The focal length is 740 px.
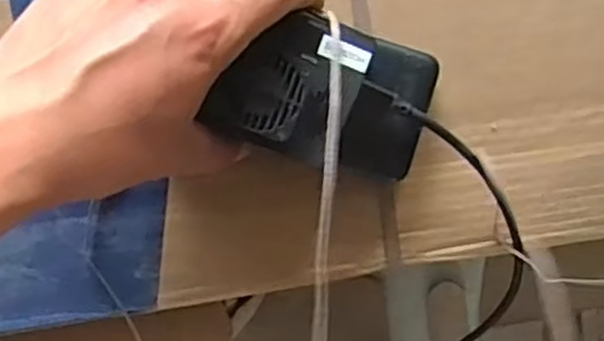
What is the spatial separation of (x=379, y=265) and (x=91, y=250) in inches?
6.61

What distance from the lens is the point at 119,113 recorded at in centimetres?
30.2

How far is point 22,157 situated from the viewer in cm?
28.2

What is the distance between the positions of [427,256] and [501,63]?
0.401ft

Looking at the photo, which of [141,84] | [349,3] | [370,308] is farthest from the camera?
[370,308]

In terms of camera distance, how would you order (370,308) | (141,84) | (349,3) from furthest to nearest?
(370,308) → (349,3) → (141,84)

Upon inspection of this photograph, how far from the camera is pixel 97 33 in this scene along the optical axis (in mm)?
307

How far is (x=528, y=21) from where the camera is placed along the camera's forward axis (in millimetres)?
431

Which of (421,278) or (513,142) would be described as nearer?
(513,142)

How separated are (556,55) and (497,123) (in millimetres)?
52

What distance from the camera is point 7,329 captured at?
0.432 metres

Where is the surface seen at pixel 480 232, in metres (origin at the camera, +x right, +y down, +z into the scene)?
(0.107, 0.037, 0.441)

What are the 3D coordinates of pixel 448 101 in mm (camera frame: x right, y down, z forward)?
(86, -40, 434)

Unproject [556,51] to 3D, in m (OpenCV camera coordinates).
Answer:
(0.149, -0.070, 0.435)

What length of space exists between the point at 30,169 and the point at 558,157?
0.301 meters

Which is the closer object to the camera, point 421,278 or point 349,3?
point 349,3

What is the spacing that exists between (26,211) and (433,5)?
253mm

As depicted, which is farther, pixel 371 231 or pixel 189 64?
pixel 371 231

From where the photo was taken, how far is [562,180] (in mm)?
443

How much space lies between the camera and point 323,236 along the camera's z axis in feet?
1.112

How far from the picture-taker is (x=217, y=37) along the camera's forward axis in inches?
12.66

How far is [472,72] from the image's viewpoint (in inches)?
17.05

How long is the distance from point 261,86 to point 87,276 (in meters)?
0.162
